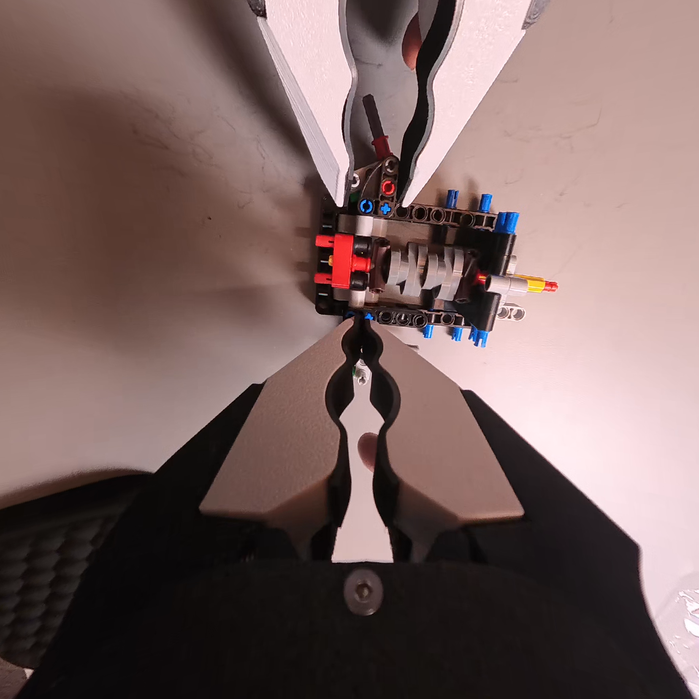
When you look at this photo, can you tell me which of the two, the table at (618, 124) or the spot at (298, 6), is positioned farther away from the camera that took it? The table at (618, 124) is the more distant one.
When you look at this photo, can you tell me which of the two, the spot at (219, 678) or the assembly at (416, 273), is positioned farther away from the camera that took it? The assembly at (416, 273) is the more distant one.
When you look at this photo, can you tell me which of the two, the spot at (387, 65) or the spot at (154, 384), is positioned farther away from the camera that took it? The spot at (154, 384) is the more distant one.
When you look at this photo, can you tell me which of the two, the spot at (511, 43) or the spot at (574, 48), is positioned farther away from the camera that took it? The spot at (574, 48) is the more distant one.
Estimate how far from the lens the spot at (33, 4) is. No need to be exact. That's 147 millimeters.
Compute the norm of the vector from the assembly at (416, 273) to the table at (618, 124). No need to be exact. Approximately 118 millimeters.
